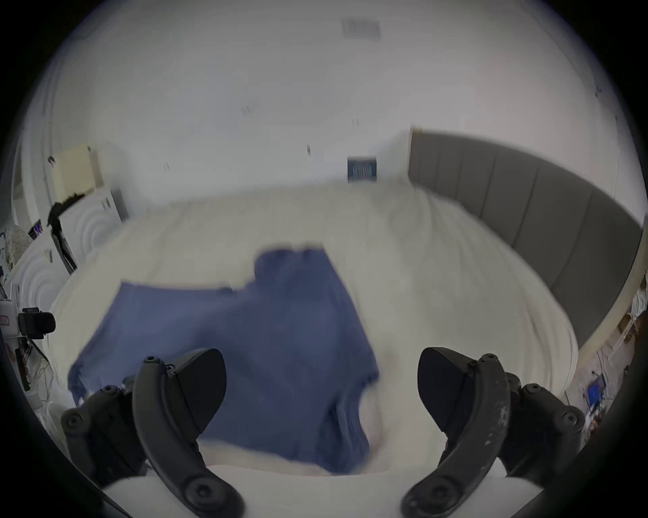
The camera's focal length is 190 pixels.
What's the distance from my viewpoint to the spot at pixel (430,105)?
It's roughly 32.1 in from the lens.
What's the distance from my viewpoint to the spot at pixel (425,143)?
It's roughly 28.5 in from the lens.
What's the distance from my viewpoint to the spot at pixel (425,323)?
It's roughly 11.4 in from the lens.
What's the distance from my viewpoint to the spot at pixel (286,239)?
It's roughly 20.4 in from the lens.
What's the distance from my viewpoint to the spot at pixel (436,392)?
It's roughly 2.7 in from the lens.
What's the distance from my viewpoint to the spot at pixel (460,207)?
It's roughly 21.8 in from the lens.
